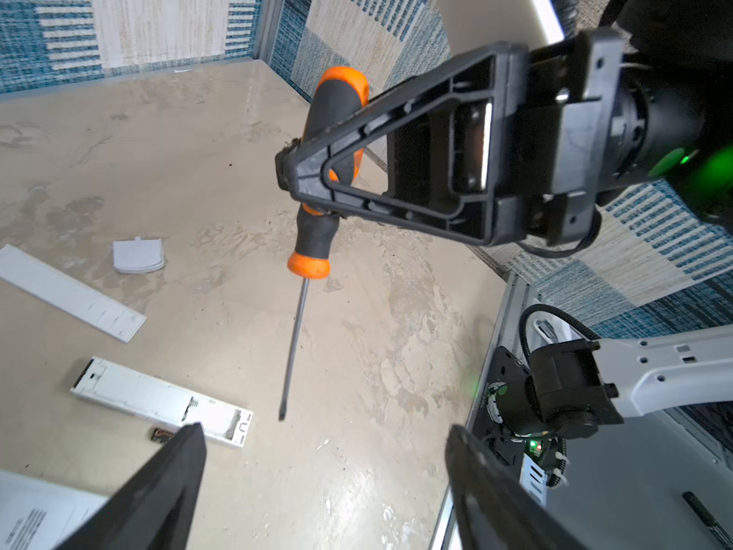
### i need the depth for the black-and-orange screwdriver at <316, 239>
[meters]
It's 0.131 meters away.

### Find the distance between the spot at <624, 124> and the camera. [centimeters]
14.8 centimeters from the camera.

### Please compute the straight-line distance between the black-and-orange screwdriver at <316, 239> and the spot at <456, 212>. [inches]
2.2 inches

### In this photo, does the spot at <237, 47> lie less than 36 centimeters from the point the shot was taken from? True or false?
false

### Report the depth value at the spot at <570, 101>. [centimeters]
Roughly 10.9 centimeters from the viewpoint.

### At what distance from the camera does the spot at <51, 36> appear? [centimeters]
The camera is 35.9 centimeters from the spot at <51, 36>.

